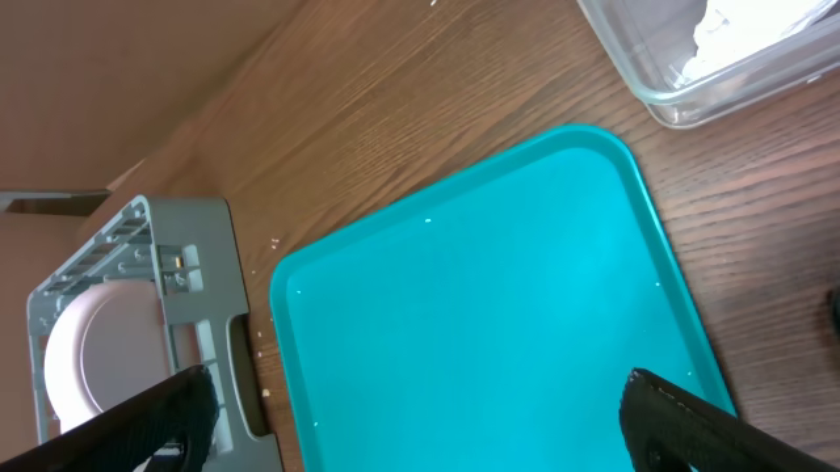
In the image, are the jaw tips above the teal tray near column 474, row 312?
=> No
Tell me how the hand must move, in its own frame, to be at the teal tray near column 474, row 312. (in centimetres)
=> 4.9 centimeters to the right, 14.6 centimeters down, 23.8 centimeters forward
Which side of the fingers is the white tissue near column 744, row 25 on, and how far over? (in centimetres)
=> 18.7 centimeters to the right
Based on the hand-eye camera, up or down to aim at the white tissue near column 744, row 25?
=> Up
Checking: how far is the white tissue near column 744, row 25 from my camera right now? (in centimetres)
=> About 24.2 centimeters
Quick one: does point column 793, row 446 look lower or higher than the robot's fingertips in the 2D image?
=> Lower
